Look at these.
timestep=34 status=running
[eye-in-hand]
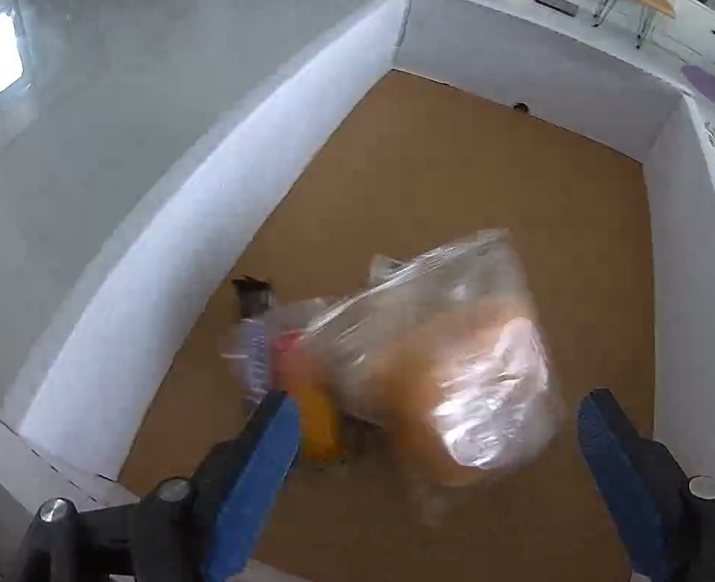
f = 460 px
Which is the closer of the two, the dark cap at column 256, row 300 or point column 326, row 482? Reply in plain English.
Point column 326, row 482 is nearer the lens.
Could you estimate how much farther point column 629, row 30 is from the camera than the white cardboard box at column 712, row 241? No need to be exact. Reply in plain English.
Point column 629, row 30 is 69 in farther back.
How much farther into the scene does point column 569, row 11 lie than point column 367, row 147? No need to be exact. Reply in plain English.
Looks like 65 in.
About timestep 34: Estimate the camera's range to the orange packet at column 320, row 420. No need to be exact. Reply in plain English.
It's roughly 8 in from the lens.
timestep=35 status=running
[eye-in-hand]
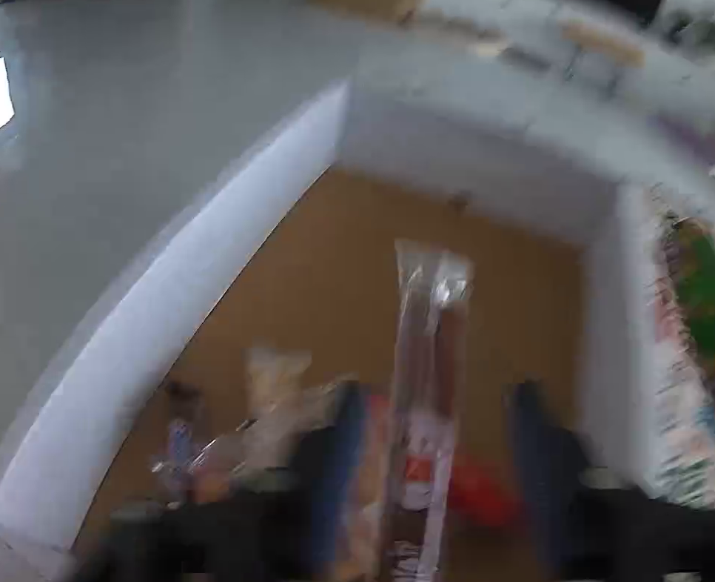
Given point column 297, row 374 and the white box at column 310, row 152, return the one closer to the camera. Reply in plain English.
Point column 297, row 374 sits closer.
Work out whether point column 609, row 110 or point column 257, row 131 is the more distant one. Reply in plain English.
Point column 609, row 110 is further.
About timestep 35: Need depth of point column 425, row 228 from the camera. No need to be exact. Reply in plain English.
Approximately 17 in.
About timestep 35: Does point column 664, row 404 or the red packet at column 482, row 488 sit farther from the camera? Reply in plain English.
Point column 664, row 404 is farther.
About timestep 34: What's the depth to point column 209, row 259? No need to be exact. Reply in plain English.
It's roughly 10 in from the lens.
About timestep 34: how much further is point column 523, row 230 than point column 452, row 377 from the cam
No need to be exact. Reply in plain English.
by 5 in
